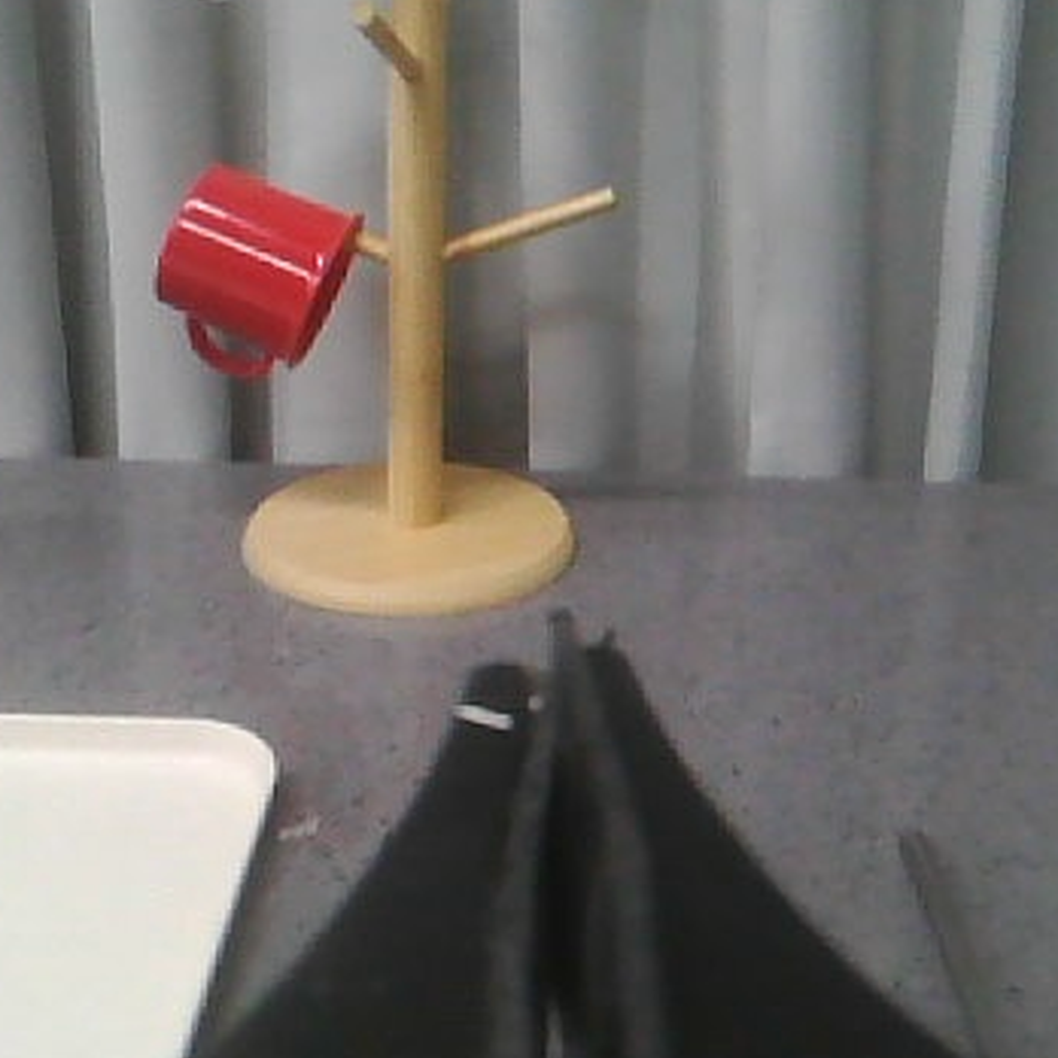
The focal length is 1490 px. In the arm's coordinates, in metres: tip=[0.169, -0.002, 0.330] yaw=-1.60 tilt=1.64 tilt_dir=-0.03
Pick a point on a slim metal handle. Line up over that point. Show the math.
Slim metal handle: pixel (947, 925)
Going straight down, the gripper lands: below the image
Offset right in the image ≈ 0.110 m
Offset up in the image ≈ 0.275 m
Image right, in the arm's axes = (cos(yaw), sin(yaw)) = (cos(-1.60), sin(-1.60)) = (-0.029, -1.000)
Image up, in the arm's axes = (-sin(yaw), cos(yaw)) = (1.000, -0.029)
Move = offset right × image right + offset up × image up = 0.110 × (-0.029, -1.000) + 0.275 × (1.000, -0.029) = (0.272, -0.118) m
Target = tip + move = (0.169, -0.002) + (0.272, -0.118) = (0.441, -0.120) m
Distance to move = √(0.272² + (-0.118)²) = 0.296 m
Lined up before the move (within 0.02 m)? 0.296 ≥ 0.02, so no
